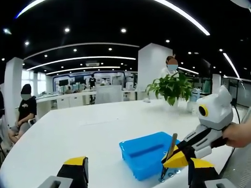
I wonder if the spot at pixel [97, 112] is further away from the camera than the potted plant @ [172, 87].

Yes.

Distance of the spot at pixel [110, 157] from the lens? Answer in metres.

0.267m.

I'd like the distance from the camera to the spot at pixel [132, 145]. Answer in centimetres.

27.2cm.

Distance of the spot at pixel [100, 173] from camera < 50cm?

Yes.

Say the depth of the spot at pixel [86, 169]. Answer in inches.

3.1in.

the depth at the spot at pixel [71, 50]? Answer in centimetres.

362.6cm.

